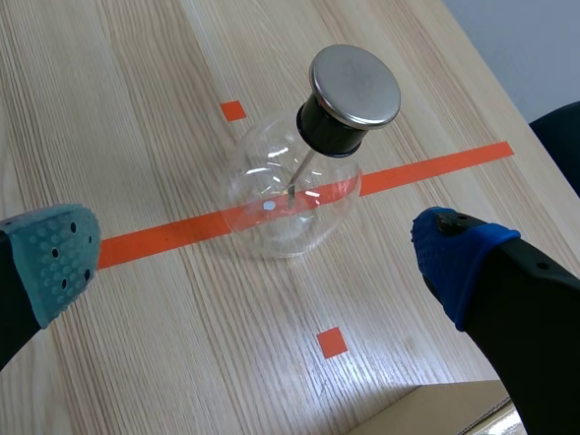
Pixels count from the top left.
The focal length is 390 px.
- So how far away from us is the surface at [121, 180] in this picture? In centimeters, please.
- Its depth is about 29.6 cm.
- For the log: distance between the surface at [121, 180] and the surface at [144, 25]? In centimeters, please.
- It comes to 17.2 cm.
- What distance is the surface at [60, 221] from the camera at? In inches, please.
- 3.5 in, roughly.
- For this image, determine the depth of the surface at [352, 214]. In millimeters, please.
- Close to 344 mm.
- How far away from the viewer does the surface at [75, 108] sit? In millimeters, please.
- 309 mm from the camera.
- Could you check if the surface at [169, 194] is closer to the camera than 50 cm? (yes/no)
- yes
